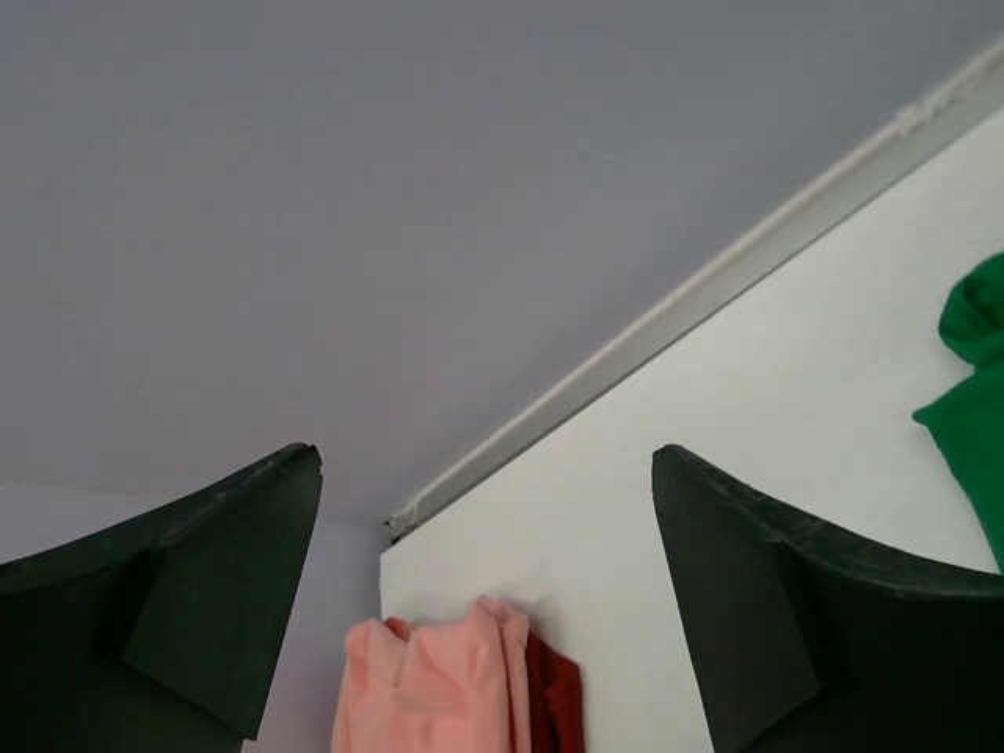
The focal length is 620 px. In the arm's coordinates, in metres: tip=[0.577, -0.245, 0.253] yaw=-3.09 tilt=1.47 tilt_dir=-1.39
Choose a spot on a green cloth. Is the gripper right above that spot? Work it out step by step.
Green cloth: at (963, 422)
Going straight down, the gripper lands at: (876, 571)
Error right in the image ≈ 0.055 m
Error up in the image ≈ 0.045 m
Image right, in the arm's axes = (cos(yaw), sin(yaw)) = (cos(-3.09), sin(-3.09)) = (-0.999, -0.052)
Image up, in the arm's axes = (-sin(yaw), cos(yaw)) = (0.052, -0.999)
Move = error right · image right + error up · image up = 0.055 · (-0.999, -0.052) + 0.045 · (0.052, -0.999) = (-0.053, -0.048) m
Target = tip + move = (0.577, -0.245) + (-0.053, -0.048) = (0.524, -0.293) m
Length of the move = √((-0.053)² + (-0.048)²) = 0.072 m
Lined up (within 0.02 m)? 0.072 ≥ 0.02, so no
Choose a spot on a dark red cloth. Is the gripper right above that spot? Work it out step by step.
Dark red cloth: at (552, 675)
Going straight down, the gripper lands at: (876, 571)
Error right in the image ≈ -0.215 m
Error up in the image ≈ -0.027 m
Image right, in the arm's axes = (cos(yaw), sin(yaw)) = (cos(-3.09), sin(-3.09)) = (-0.999, -0.052)
Image up, in the arm's axes = (-sin(yaw), cos(yaw)) = (0.052, -0.999)
Move = error right · image right + error up · image up = -0.215 · (-0.999, -0.052) + (-0.027) · (0.052, -0.999) = (0.213, 0.038) m
Target = tip + move = (0.577, -0.245) + (0.213, 0.038) = (0.790, -0.207) m
Length of the move = √(0.213² + 0.038²) = 0.216 m
Lined up (within 0.02 m)? 0.216 ≥ 0.02, so no
